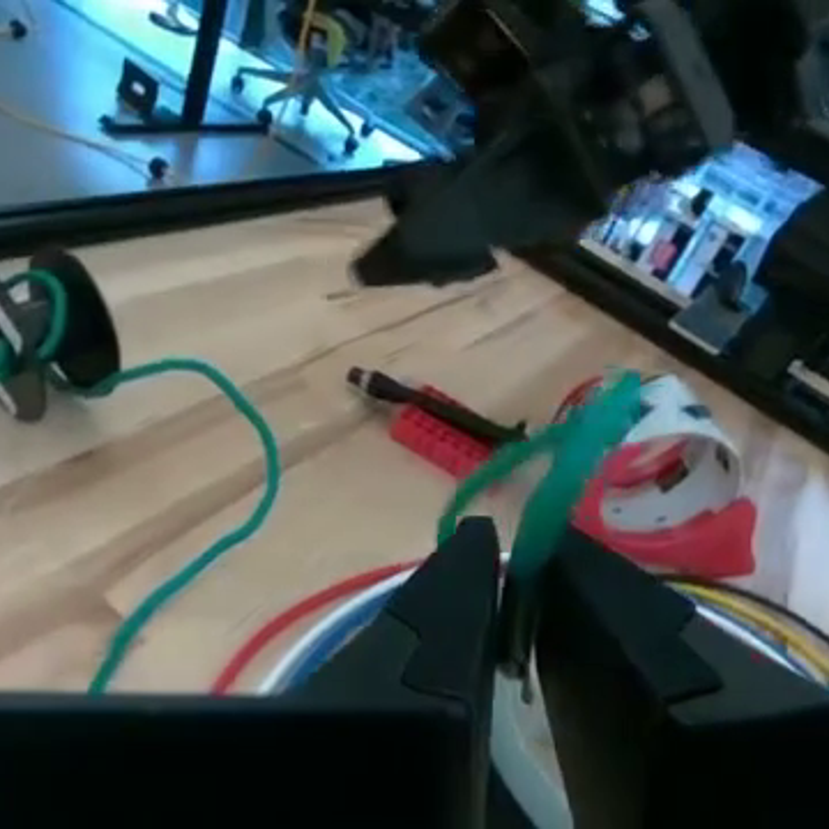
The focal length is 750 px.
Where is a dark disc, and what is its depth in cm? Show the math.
Pixel: (88, 355)
Edges: (61, 251), (93, 386)
Span in the image = √((93 - 61)² + (386 - 251)²) = 139 px
Actual span ≈ 5.7 cm
Depth = focal length · actual span / span in the image = 750 · 5.7 / 139 = 30.8 cm
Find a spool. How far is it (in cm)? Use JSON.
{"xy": [1, 312], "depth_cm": 29.9}
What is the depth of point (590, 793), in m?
0.07
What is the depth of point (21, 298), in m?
0.32
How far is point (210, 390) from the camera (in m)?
0.38
